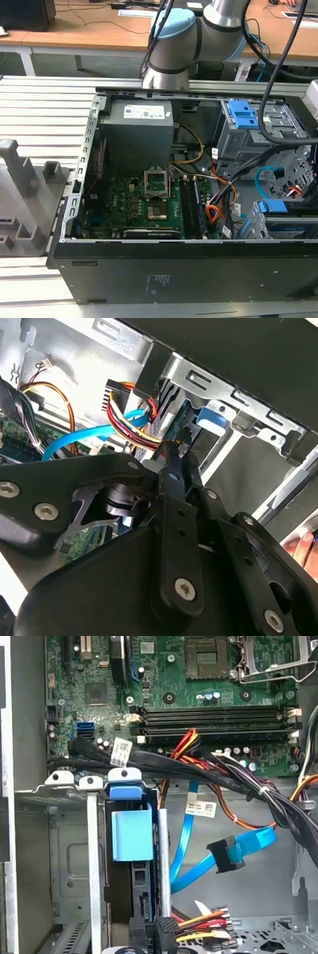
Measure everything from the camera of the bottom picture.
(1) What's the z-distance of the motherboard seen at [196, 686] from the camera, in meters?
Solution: About 0.319 m from the camera.
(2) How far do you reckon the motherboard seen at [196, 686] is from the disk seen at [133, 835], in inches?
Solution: Roughly 8.1 in.
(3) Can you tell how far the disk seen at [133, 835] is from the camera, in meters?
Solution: Estimated at 0.165 m.
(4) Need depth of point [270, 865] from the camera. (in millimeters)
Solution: Somewhere near 328 mm.
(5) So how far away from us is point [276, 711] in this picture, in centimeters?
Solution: Point [276, 711] sits about 31.6 cm away.
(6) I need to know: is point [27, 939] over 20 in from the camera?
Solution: no
